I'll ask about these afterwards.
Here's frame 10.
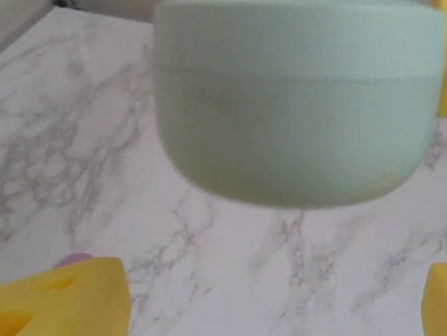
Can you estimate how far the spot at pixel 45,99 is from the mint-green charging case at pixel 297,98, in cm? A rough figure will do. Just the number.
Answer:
64
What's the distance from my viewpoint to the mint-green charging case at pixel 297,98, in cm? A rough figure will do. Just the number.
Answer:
5
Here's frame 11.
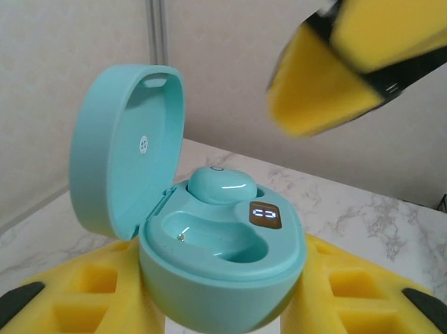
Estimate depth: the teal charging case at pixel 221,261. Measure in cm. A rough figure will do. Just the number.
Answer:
6
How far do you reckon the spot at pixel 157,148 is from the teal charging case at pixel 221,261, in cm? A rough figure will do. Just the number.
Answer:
5
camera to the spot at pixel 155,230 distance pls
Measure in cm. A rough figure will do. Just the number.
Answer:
7
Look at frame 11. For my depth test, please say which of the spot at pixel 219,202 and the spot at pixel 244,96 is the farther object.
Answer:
spot at pixel 244,96
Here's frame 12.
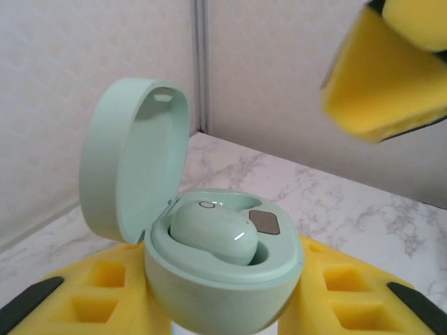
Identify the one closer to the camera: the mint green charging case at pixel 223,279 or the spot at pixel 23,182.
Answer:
mint green charging case at pixel 223,279
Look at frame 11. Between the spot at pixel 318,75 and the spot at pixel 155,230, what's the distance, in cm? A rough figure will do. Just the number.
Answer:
11
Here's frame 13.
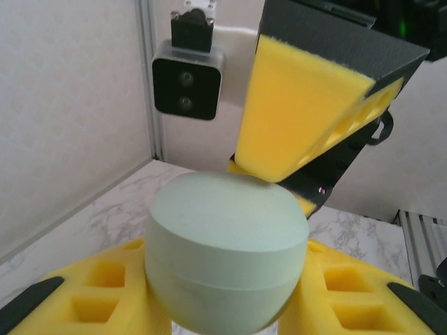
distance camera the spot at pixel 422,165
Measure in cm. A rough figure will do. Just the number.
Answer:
62
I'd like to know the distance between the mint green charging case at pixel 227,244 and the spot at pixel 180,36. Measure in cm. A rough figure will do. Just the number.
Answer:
14
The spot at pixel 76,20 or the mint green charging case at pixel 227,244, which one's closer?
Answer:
mint green charging case at pixel 227,244
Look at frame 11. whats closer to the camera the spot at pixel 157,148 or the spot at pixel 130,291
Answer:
spot at pixel 130,291
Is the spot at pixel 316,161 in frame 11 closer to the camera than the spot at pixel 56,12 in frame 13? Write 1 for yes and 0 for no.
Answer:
0
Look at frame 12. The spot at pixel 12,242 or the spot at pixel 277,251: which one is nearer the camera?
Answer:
spot at pixel 277,251
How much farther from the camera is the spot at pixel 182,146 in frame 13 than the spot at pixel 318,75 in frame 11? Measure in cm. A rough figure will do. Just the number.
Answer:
75
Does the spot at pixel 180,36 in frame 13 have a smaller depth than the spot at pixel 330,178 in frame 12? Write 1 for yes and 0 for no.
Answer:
1
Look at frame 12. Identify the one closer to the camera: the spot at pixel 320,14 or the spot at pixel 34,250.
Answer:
spot at pixel 34,250
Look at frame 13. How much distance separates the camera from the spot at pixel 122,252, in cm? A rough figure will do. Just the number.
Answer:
7
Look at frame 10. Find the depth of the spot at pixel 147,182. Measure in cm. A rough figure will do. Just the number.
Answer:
54
